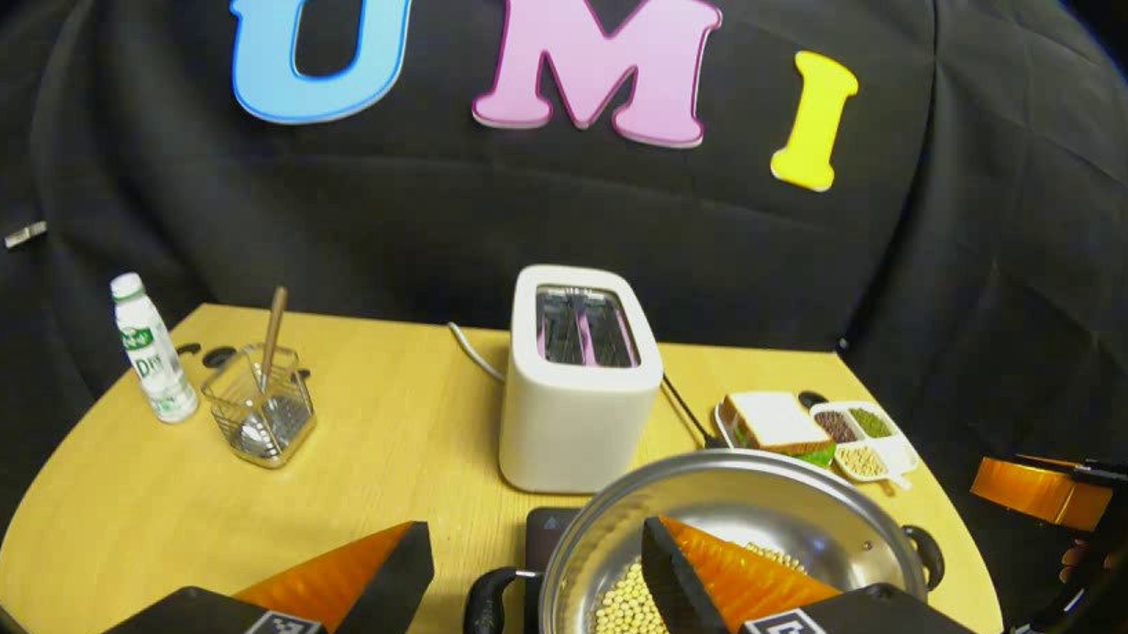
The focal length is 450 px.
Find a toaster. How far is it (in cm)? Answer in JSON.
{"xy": [589, 359], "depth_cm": 37.4}
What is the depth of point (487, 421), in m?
0.50
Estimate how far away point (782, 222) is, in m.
0.76
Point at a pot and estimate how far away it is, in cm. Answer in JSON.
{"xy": [749, 494], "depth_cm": 29.0}
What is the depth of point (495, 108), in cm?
59.8
